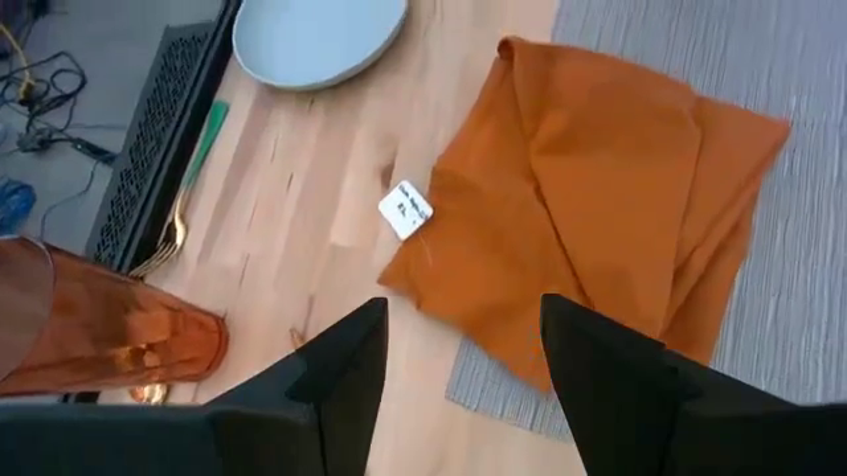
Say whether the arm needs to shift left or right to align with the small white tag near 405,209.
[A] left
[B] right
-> A
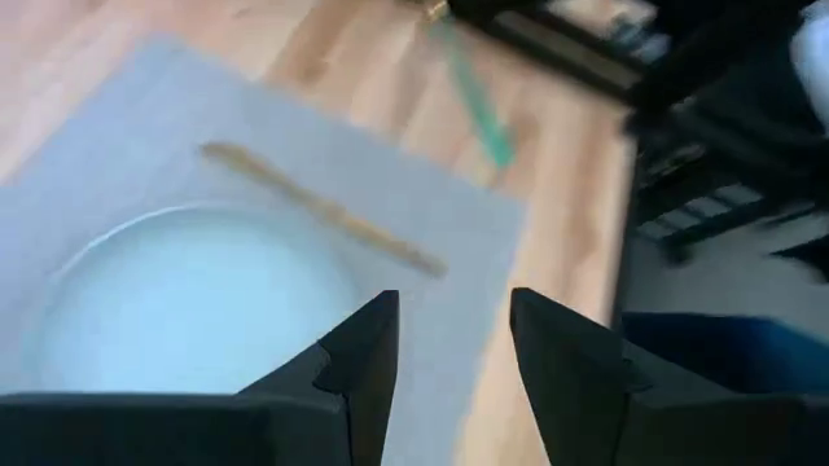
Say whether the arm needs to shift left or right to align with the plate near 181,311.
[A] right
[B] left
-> B
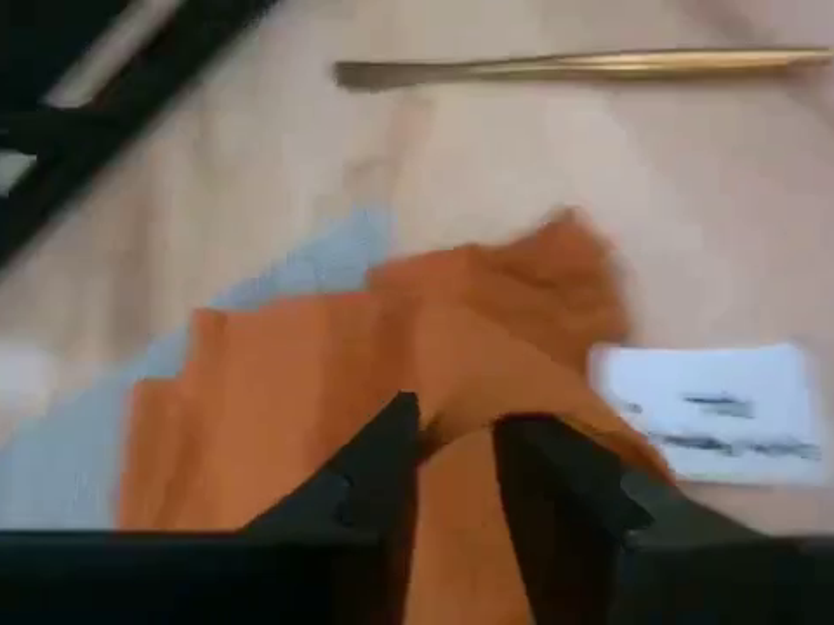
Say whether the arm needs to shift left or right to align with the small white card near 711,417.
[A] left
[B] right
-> B
